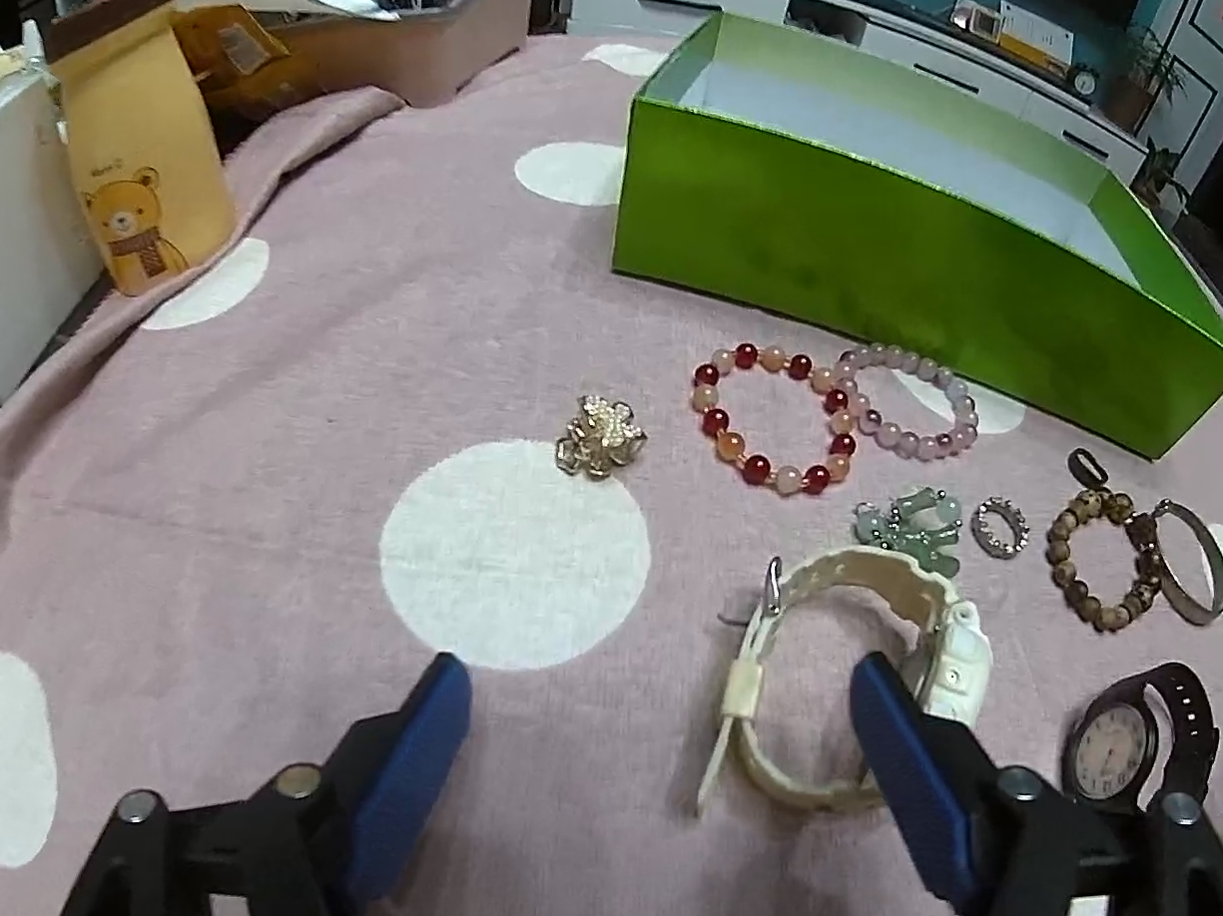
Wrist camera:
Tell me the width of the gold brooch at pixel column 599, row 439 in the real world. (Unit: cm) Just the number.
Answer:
2.2
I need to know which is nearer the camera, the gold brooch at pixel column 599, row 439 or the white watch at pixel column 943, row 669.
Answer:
white watch
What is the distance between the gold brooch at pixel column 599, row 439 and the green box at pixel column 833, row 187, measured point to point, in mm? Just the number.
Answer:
114
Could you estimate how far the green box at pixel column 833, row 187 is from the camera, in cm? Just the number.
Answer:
17.9
